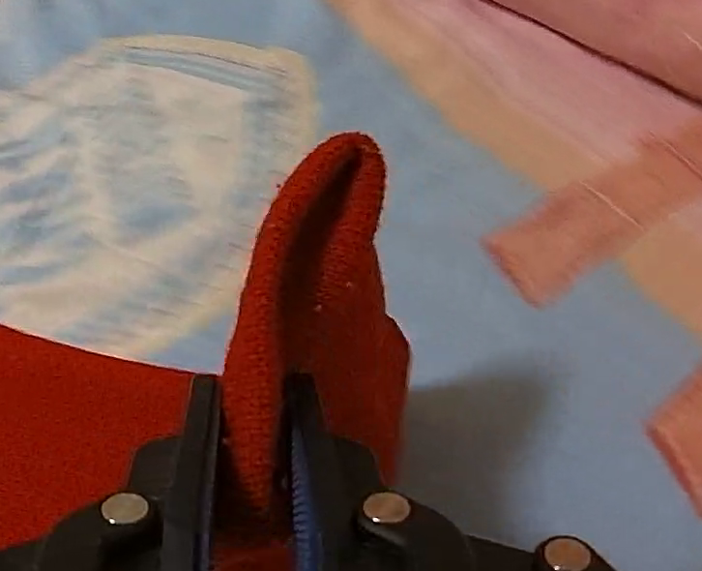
Out of pixel (401, 435) and pixel (503, 45), the one further from the camera is pixel (503, 45).
In the comparison between pixel (161, 306) and pixel (298, 29), the closer to the camera is pixel (161, 306).
From where the picture was taken, pixel (509, 300) is about 10 inches away.
